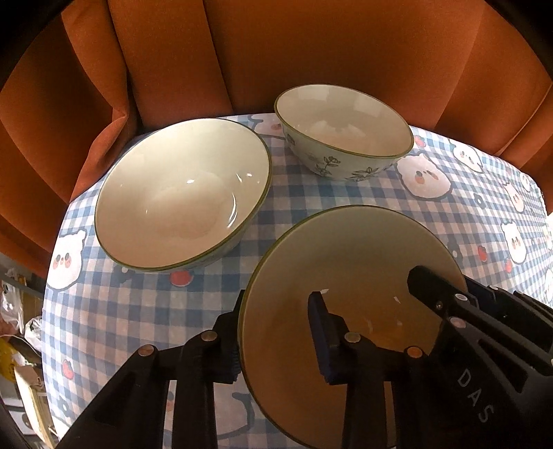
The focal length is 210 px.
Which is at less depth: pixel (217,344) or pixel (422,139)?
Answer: Pixel (217,344) is closer to the camera.
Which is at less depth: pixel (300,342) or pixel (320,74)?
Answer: Pixel (300,342) is closer to the camera.
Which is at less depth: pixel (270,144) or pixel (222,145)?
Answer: Pixel (222,145) is closer to the camera.
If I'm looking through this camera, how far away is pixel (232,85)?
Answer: Close to 8.4 inches.
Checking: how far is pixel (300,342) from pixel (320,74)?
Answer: approx 11.2 inches
